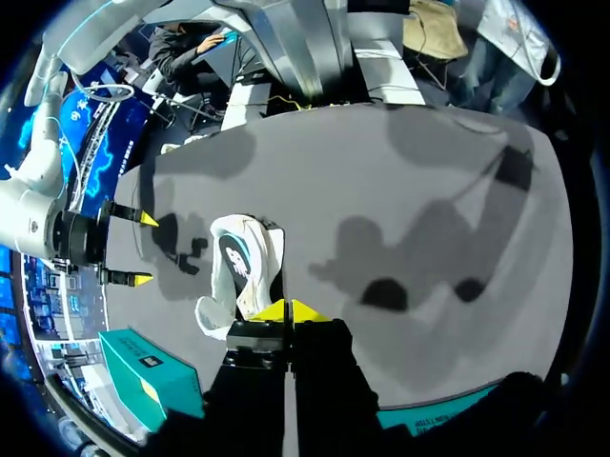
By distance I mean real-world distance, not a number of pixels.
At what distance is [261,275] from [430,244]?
0.27 meters

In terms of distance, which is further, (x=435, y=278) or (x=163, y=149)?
(x=163, y=149)

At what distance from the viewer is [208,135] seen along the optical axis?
0.46m

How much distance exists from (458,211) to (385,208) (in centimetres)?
14.0

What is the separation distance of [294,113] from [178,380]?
2.162ft

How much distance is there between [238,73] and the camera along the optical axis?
786 mm

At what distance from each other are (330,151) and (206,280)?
0.36 meters

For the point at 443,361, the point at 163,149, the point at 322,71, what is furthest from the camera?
the point at 163,149

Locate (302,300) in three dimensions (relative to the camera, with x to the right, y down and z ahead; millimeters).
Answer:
(7, 122, 323)

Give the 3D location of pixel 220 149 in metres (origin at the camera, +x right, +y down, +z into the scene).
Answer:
(-0.188, -0.189, 0.439)

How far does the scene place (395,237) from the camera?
0.969ft

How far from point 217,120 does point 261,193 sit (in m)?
1.56

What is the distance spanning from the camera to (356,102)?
0.64 meters

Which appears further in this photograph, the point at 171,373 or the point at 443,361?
the point at 171,373

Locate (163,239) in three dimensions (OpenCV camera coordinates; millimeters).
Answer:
(-359, 31, 452)

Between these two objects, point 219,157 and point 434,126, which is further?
point 219,157

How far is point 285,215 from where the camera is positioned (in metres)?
0.36

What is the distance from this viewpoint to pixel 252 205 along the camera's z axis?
15.07 inches

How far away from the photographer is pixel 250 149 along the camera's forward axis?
409mm

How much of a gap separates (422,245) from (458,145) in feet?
0.73

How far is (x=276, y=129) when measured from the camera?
15.71 inches

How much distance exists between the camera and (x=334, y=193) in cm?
33.8

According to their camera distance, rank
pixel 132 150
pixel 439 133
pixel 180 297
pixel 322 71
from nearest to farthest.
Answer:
pixel 439 133
pixel 180 297
pixel 322 71
pixel 132 150
